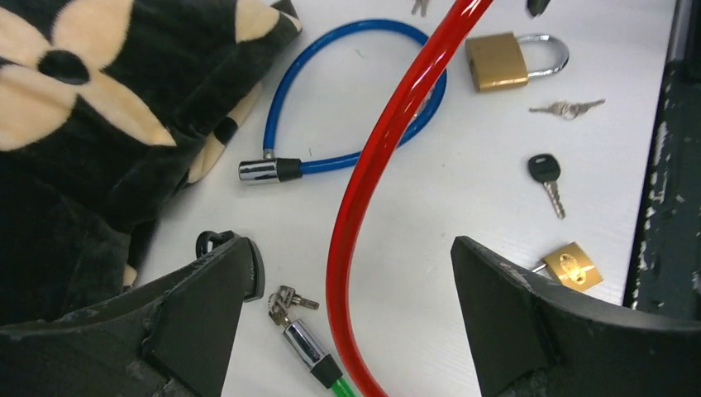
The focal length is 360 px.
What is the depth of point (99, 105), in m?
0.277
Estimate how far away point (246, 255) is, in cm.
14.5
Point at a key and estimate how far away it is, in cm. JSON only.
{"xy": [544, 167], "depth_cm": 33.0}
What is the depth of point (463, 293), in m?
0.135
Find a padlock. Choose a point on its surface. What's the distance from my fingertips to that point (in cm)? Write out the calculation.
Where the fingertips would meet: pixel (351, 244), depth ≈ 14.9 cm
Padlock: pixel (500, 70), depth ≈ 36.4 cm
Ahead = object depth - fingertip depth = 36.4 - 14.9 = 21.5 cm
Right of the fingertips ≈ 14.9 cm
Down from the fingertips ≈ -15.1 cm
Distance = √(ahead² + right² + down²) = √(21.5² + 14.9² + (-15.1)²) = 30.2 cm
